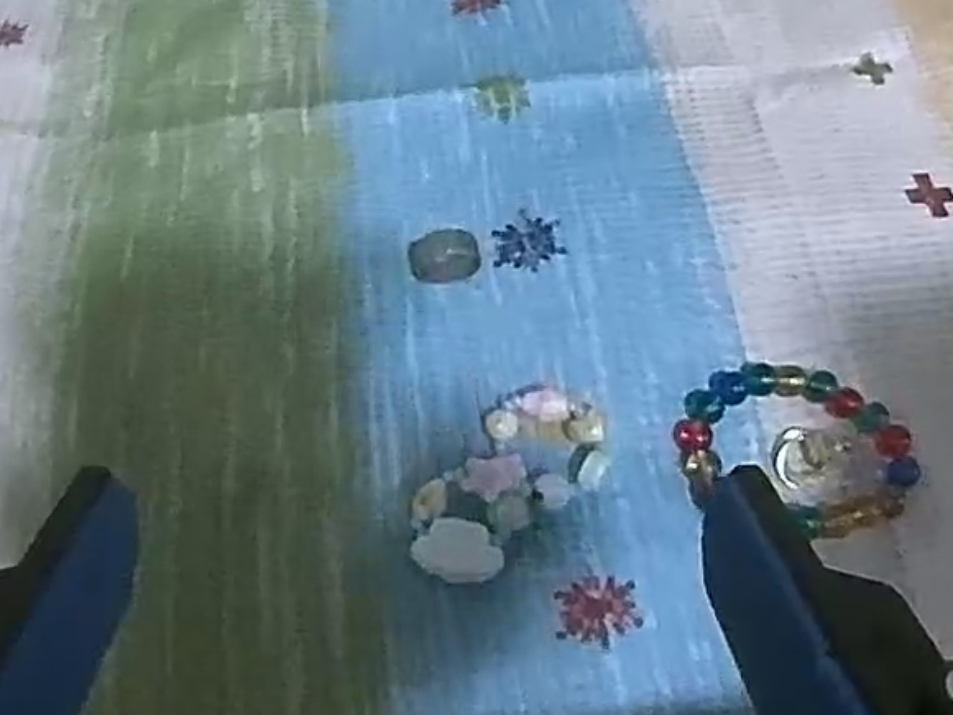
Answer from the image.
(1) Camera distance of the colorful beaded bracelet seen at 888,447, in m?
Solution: 0.265 metres
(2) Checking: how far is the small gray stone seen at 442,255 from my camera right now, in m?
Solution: 0.310 metres
